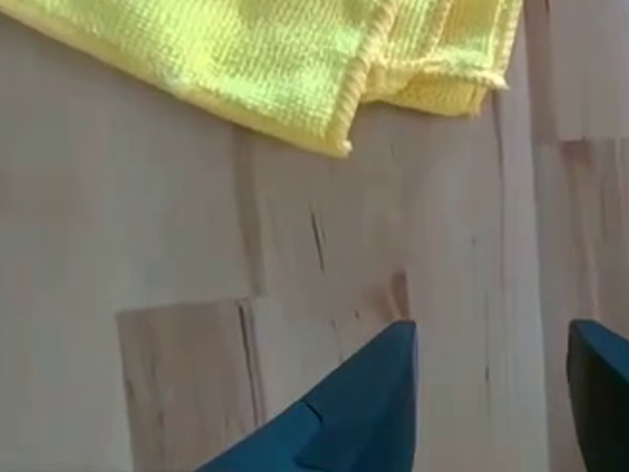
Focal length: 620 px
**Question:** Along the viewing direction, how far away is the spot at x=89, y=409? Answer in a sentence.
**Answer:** The spot at x=89, y=409 is at a depth of 20.2 cm.

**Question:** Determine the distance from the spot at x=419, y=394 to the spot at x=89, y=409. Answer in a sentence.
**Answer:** distance from the spot at x=419, y=394 to the spot at x=89, y=409 is roughly 10.0 cm

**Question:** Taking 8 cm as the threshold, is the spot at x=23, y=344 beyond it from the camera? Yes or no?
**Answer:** Yes.

